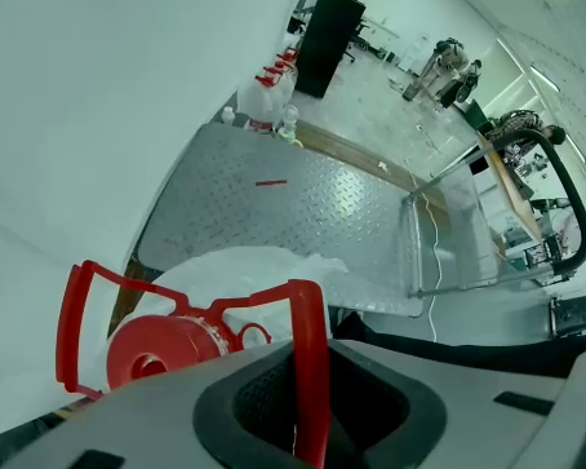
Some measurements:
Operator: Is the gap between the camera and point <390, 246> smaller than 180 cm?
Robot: Yes
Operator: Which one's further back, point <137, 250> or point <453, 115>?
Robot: Point <453, 115>
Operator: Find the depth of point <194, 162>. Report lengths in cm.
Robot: 69.0 cm
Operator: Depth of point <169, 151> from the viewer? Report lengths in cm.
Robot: 63.1 cm
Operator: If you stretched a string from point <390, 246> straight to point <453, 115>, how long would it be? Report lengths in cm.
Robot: 610.3 cm
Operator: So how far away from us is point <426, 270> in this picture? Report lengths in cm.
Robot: 105.4 cm
